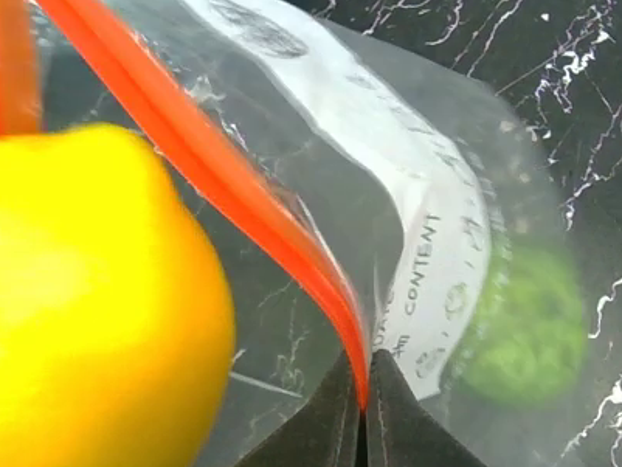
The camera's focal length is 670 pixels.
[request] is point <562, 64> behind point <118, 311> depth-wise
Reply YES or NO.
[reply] YES.
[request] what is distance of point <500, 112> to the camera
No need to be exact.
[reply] Approximately 41cm.
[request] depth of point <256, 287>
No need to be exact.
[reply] Approximately 41cm.
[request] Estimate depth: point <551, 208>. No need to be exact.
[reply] Approximately 39cm.
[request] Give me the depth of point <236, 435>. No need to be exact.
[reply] Approximately 39cm.
